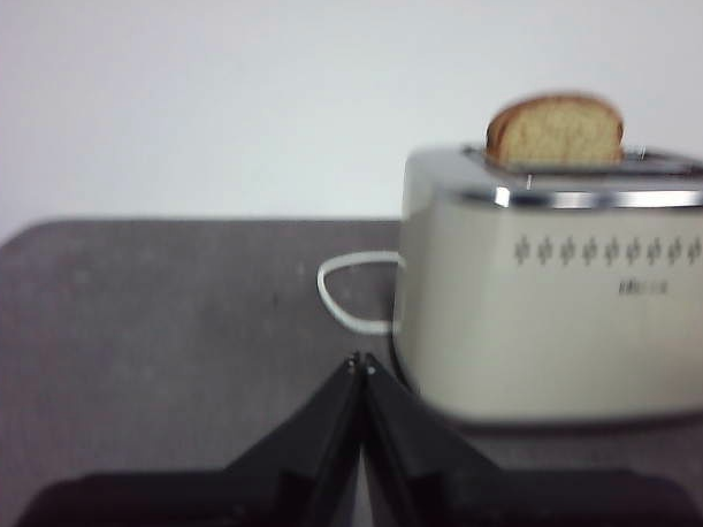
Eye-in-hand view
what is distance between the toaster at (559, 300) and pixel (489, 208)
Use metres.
0.08 metres
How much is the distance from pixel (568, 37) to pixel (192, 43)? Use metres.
0.52 metres
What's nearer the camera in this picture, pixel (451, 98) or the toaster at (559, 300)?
the toaster at (559, 300)
